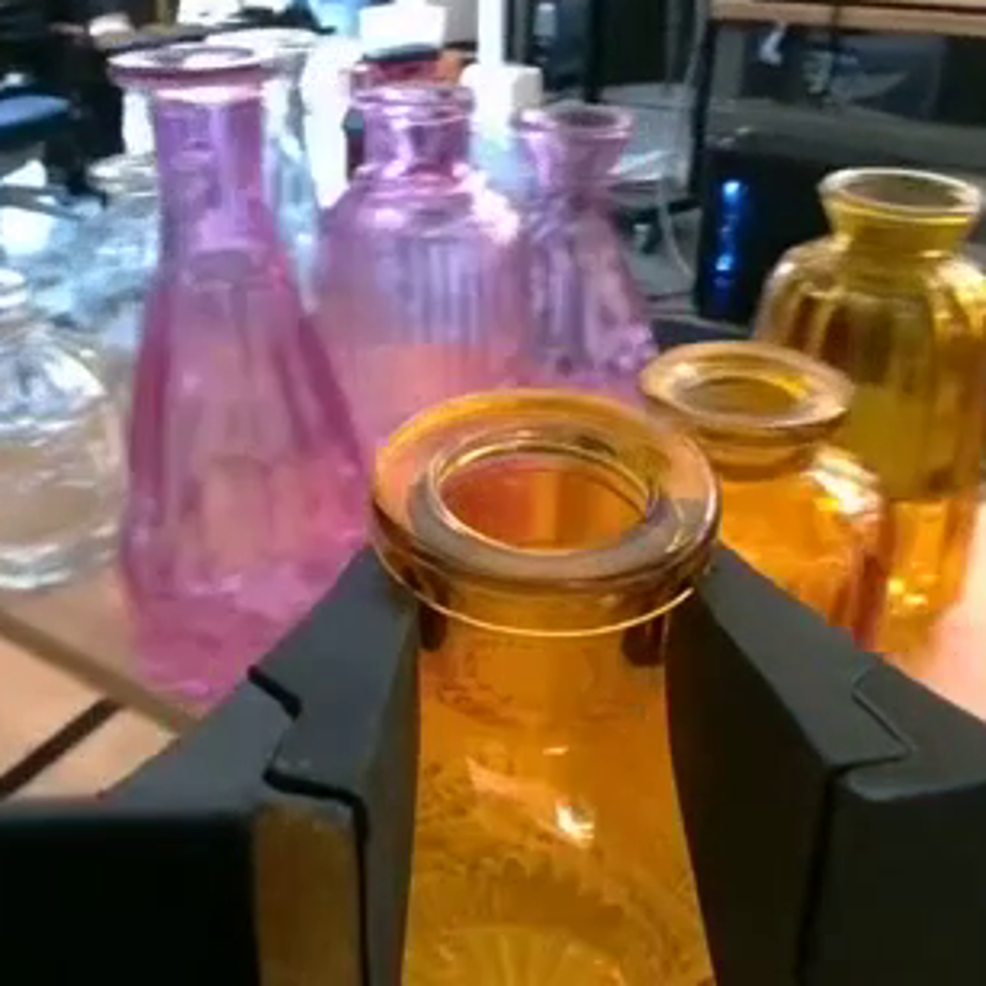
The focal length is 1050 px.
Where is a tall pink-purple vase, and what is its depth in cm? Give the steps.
Position in the image: (245, 470)
Opposite edges: (135, 376), (331, 373)
Apparent size = √((331 - 135)² + (376 - 373)²) = 196 px
Physical size ≈ 4.5 cm
Depth = focal length · physical size / apparent size = 1050 · 4.5 / 196 = 24.1 cm
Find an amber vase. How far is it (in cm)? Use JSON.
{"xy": [547, 505], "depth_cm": 10.3}
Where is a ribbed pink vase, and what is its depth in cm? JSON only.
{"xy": [589, 313], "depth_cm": 31.2}
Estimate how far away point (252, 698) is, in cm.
7.1
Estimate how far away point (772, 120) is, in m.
2.906
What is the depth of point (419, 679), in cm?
9.4
